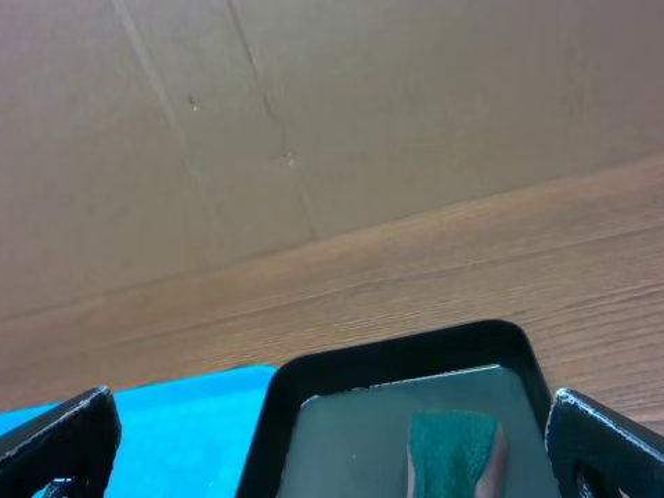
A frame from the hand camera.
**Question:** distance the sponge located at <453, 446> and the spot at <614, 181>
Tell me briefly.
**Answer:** About 41.4cm apart.

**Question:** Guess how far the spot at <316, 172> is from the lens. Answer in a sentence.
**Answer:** It's about 61.9cm away.

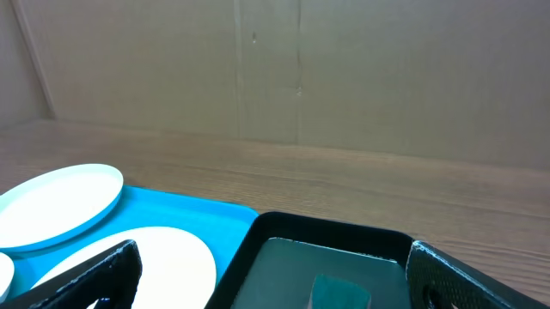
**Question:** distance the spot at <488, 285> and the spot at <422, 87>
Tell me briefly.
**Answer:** About 52.8cm apart.

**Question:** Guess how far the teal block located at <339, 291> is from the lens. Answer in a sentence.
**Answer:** It's about 26.5cm away.

